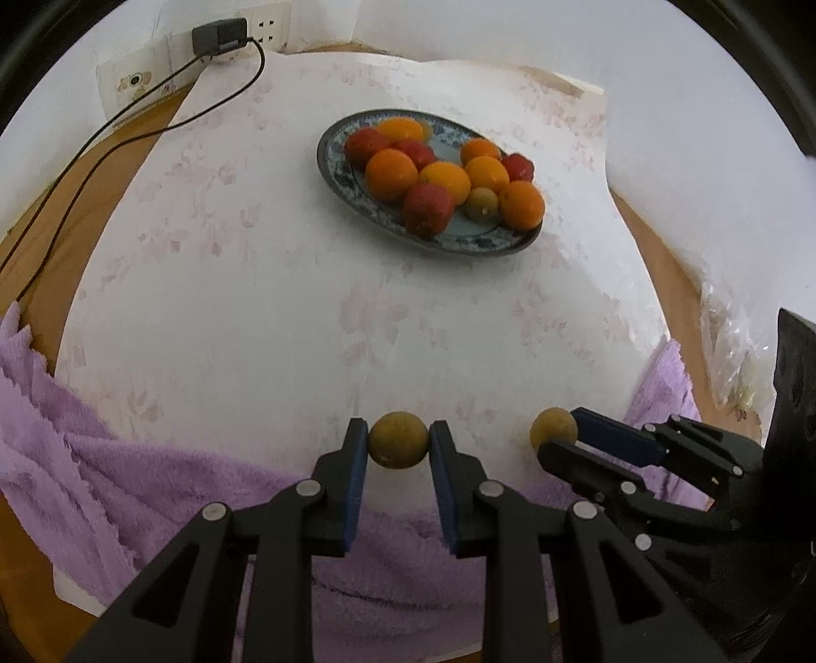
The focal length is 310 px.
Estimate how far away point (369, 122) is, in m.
0.213
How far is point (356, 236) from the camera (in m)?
0.180
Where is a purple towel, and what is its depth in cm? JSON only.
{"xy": [423, 615], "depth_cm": 9.5}
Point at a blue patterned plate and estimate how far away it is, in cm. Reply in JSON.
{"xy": [468, 238], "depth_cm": 19.5}
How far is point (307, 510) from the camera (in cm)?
7.0
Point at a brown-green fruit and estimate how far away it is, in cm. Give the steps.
Position in the image: (398, 438)
Edges: (398, 411), (398, 468)
Size in the image = 468 − 411 = 57 px
Real size ≈ 2.2 cm
Depth = focal length × real size / size in the image = 310 × 2.2 / 57 = 12.0 cm
